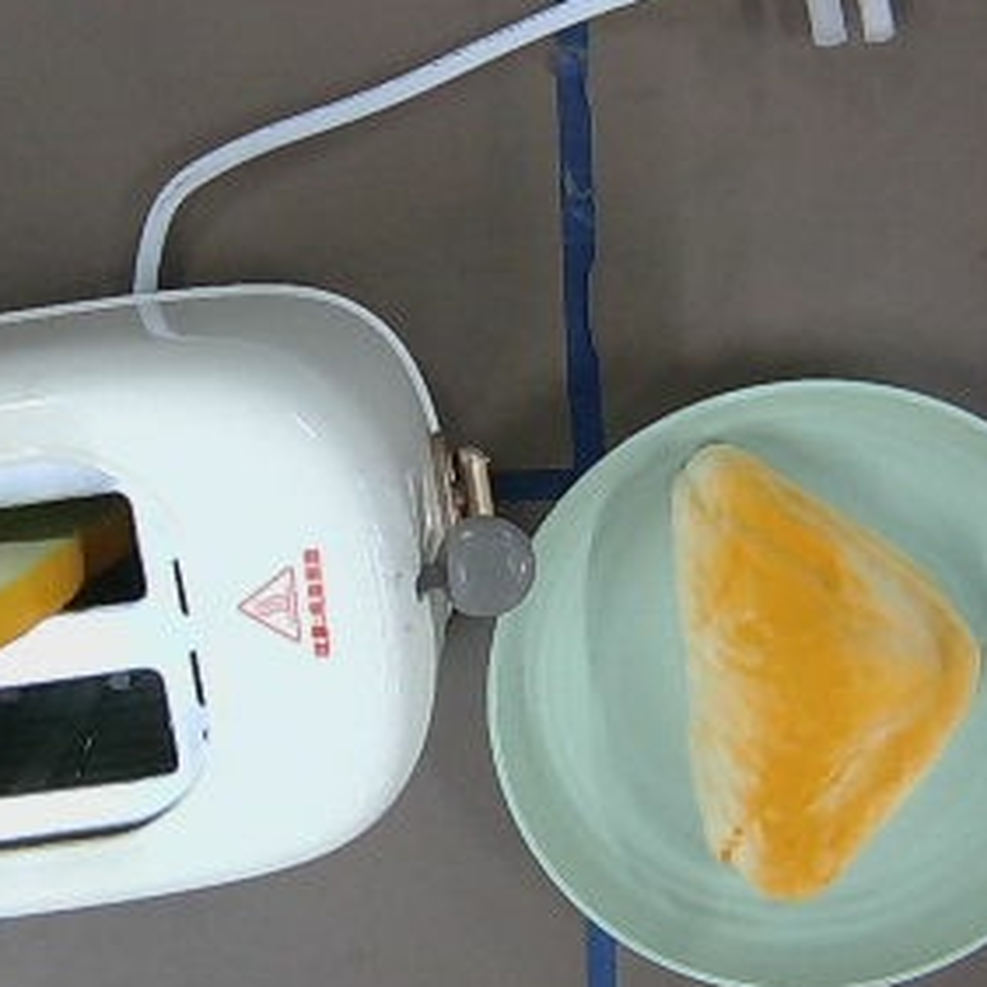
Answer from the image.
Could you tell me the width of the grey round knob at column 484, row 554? approx. 2.2cm
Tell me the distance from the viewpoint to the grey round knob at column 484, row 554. approx. 38.2cm
